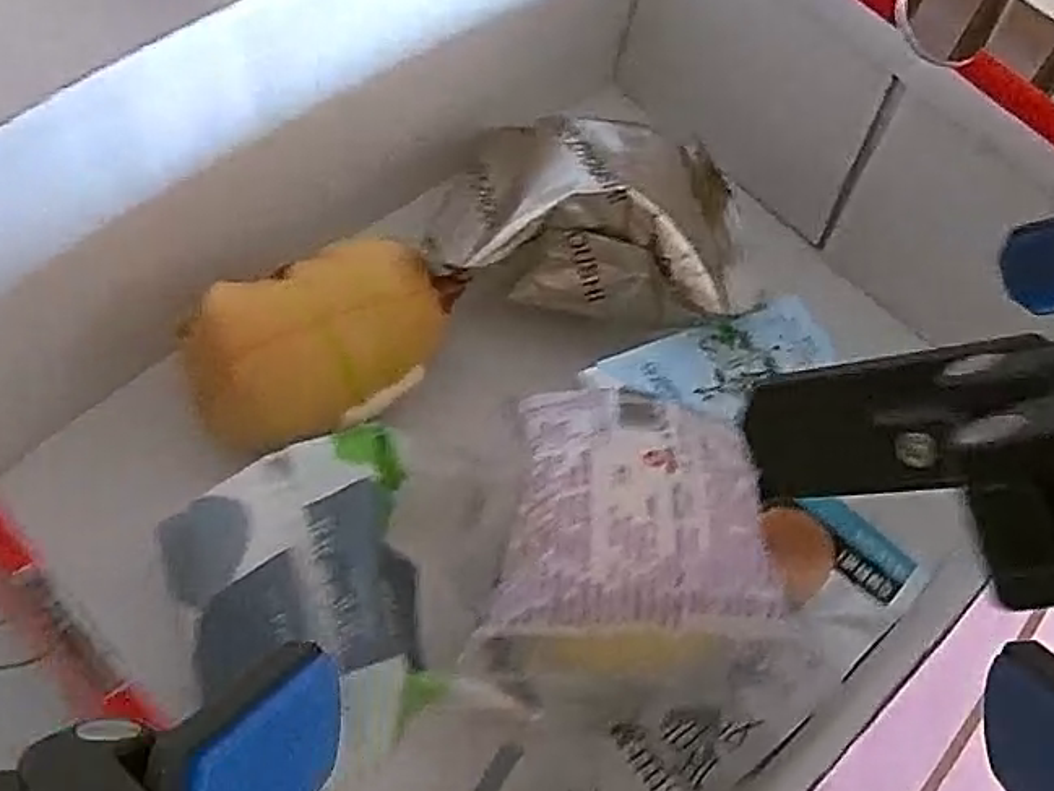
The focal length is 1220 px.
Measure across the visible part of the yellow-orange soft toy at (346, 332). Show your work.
True size ≈ 7.1 cm
Edges: (191, 384), (440, 301)
Apparent size = √((440 − 191)² + (384 − 301)²) = 262 px
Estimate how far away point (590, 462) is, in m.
0.274
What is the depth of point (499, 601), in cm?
25.5
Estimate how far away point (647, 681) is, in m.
0.259
